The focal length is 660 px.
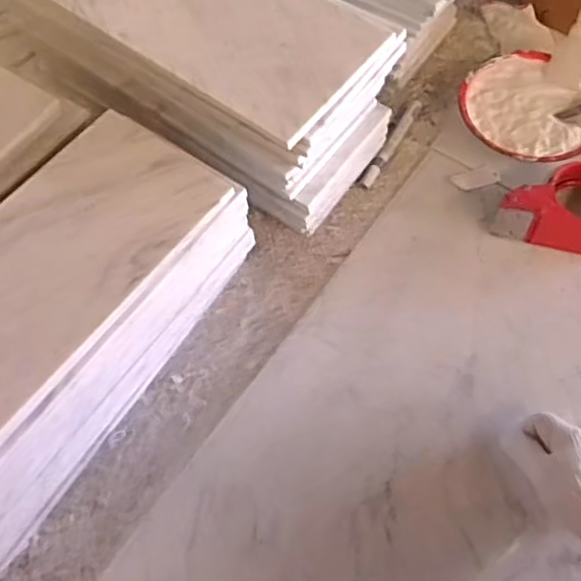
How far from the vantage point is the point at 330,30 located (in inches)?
22.34

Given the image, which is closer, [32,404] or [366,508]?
[32,404]

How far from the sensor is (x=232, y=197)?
0.559 m

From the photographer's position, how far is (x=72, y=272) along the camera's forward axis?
0.537 meters

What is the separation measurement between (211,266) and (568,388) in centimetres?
36.8

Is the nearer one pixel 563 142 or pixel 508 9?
pixel 563 142

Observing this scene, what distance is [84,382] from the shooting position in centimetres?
54.6

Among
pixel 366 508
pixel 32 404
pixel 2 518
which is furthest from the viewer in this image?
pixel 366 508

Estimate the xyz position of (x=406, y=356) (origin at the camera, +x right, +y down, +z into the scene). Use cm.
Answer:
(11.9, 6.2, 67.9)

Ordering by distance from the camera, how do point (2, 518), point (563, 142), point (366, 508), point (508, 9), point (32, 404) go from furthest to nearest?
1. point (508, 9)
2. point (563, 142)
3. point (366, 508)
4. point (2, 518)
5. point (32, 404)

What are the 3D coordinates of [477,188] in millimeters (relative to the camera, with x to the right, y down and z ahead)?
(222, -124, 759)

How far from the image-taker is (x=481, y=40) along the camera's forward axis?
85.6 cm

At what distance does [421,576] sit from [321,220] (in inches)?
14.07

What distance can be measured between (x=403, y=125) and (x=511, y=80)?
14.3cm

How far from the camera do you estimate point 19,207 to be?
1.870ft

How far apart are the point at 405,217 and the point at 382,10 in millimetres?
237

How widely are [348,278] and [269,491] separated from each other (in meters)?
0.225

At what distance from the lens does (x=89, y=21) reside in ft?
1.957

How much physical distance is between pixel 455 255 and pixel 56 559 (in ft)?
1.602

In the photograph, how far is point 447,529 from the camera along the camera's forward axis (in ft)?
2.053

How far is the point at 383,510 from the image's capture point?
2.067 feet

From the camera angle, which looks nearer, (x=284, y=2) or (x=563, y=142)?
(x=284, y=2)

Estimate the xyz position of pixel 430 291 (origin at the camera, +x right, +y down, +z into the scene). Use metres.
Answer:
(0.152, -0.003, 0.708)
